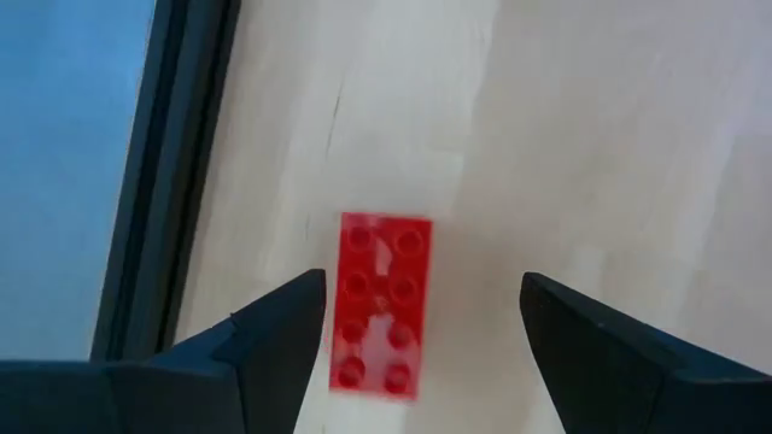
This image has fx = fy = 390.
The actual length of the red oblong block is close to 63 millimeters.
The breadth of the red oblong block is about 31 millimeters.
